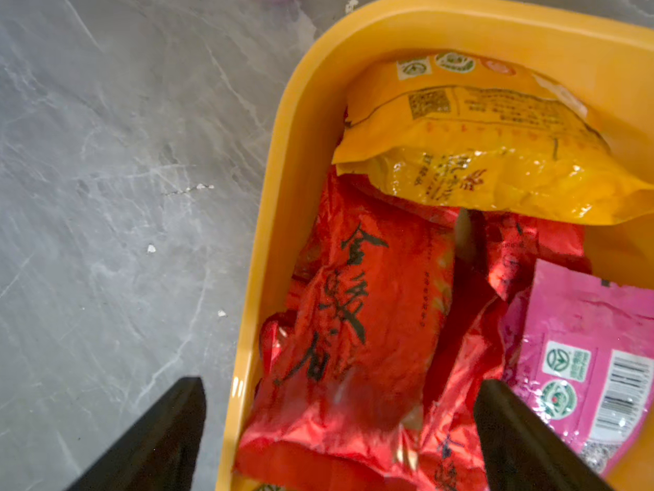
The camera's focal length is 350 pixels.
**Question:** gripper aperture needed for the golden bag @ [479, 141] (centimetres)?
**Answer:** 5.0 cm

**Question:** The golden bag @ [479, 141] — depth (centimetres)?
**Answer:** 10.9 cm

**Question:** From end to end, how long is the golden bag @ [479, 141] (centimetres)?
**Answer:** 9.2 cm

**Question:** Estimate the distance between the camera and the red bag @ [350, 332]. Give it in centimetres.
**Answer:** 10.3 cm

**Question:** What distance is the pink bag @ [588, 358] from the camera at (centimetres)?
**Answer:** 13.1 cm

